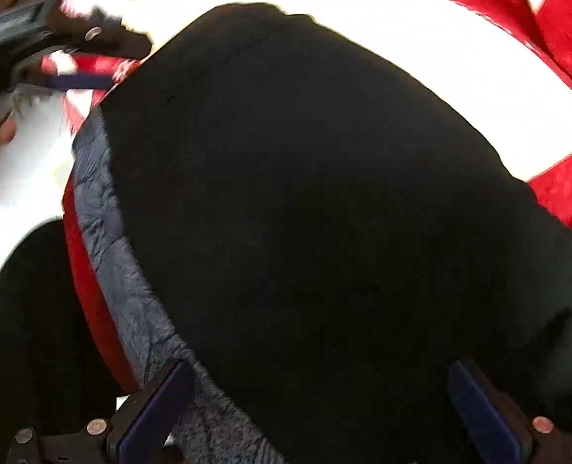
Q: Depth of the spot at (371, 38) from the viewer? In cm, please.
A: 20.5 centimetres
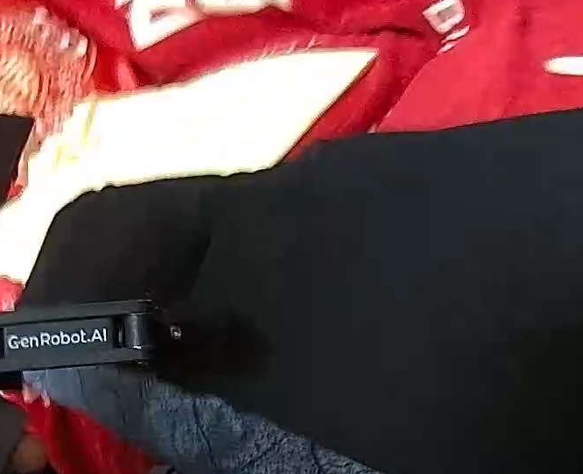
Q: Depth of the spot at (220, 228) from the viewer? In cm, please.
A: 33.5 centimetres
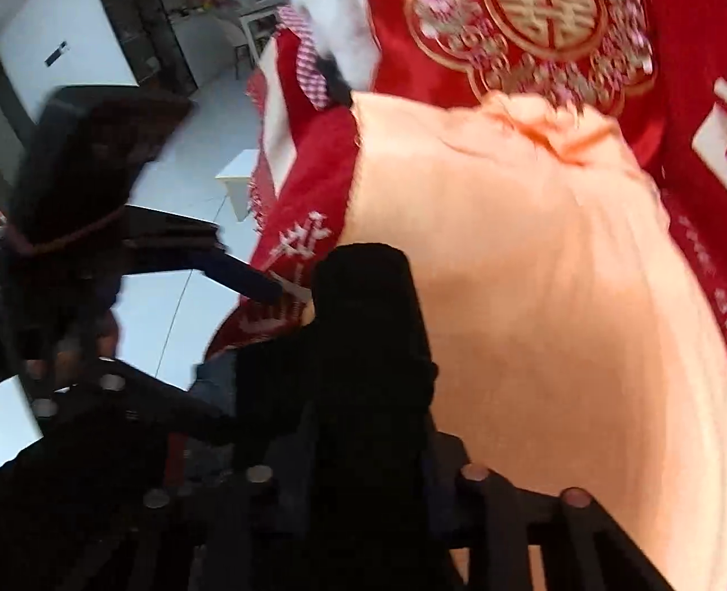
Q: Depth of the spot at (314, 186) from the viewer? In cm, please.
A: 32.8 centimetres
